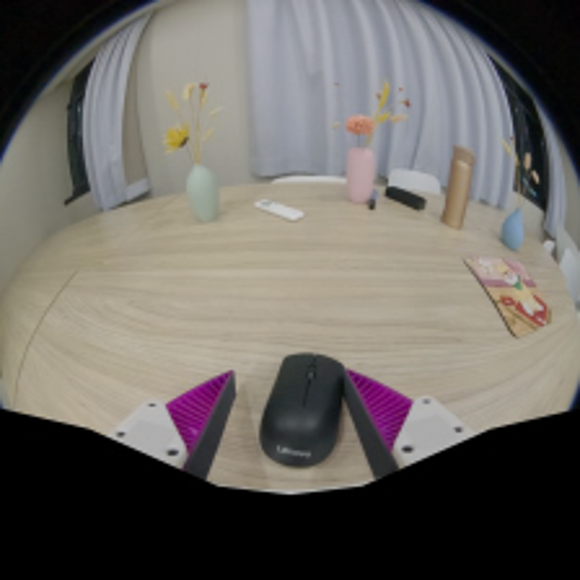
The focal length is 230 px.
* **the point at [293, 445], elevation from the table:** 1.2 inches
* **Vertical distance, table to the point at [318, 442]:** 1.2 inches
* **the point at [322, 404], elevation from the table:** 1.2 inches
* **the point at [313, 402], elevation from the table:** 1.3 inches
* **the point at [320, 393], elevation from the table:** 1.2 inches
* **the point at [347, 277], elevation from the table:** 0.0 inches
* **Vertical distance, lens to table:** 7.7 inches
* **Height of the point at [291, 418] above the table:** 1.3 inches
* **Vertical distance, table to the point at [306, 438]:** 1.3 inches
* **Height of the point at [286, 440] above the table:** 1.2 inches
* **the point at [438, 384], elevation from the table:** 0.0 inches
